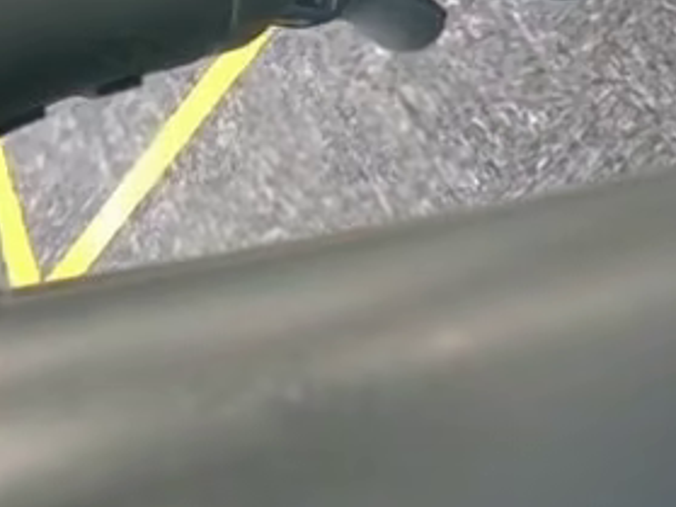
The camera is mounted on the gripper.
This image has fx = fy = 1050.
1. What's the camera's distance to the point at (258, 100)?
84.6 centimetres
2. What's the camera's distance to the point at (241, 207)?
83.3 centimetres
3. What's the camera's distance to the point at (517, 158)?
66.1 centimetres
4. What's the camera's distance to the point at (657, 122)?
59.3 centimetres
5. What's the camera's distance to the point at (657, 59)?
60.2 centimetres
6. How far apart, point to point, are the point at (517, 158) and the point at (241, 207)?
25.3 centimetres
